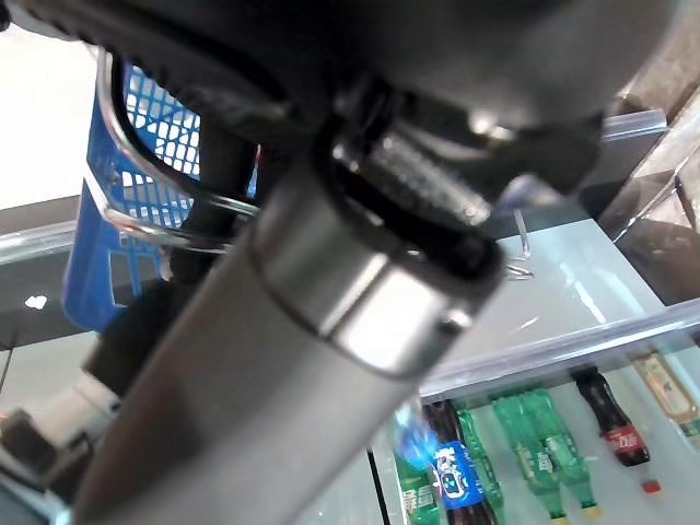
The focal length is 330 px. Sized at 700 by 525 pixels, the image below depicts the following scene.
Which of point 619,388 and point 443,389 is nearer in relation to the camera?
point 443,389

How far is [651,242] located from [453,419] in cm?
91.2

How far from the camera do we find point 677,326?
19.52 inches

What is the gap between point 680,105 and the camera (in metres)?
0.666

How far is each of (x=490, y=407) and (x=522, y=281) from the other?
34.9 centimetres

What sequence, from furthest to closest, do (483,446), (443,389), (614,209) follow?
(614,209)
(483,446)
(443,389)

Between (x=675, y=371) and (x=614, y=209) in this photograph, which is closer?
(x=675, y=371)

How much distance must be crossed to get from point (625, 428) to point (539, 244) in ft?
1.591

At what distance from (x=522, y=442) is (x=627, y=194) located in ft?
2.382

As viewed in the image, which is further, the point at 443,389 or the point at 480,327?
the point at 480,327

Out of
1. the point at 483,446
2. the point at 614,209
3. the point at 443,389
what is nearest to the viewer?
the point at 443,389

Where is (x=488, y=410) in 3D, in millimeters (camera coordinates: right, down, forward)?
(287, 278, 692)

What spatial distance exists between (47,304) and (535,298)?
1137 mm

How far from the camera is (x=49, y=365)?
768mm

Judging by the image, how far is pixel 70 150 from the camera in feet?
1.937

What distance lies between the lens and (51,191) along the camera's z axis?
644mm

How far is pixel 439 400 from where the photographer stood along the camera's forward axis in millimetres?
479

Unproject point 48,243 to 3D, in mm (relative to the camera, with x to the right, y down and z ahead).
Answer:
(-572, -68, 610)

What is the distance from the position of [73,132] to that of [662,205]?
1401 mm

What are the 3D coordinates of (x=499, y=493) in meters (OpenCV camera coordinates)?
(0.268, 0.392, 0.595)

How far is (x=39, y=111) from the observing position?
52.8cm

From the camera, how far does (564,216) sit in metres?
0.906

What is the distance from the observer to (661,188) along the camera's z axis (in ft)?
2.886
